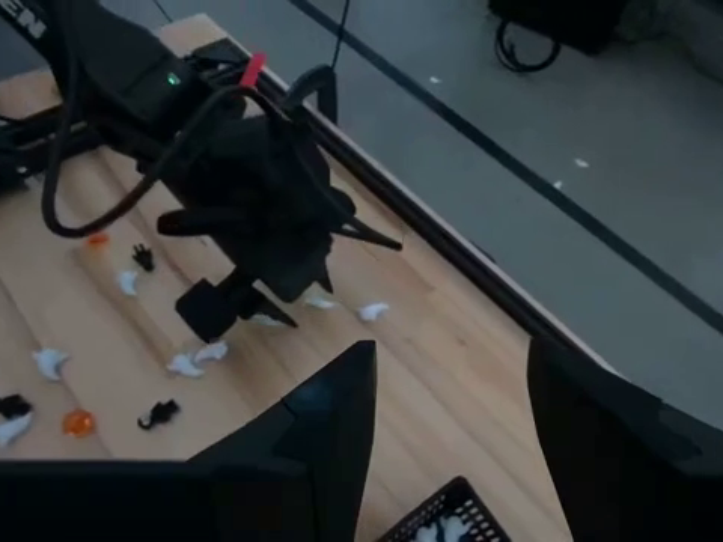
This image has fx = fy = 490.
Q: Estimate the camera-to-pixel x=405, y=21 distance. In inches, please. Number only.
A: 93.5
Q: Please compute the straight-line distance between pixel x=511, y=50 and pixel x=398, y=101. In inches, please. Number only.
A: 26.2
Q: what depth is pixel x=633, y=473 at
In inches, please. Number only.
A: 2.5
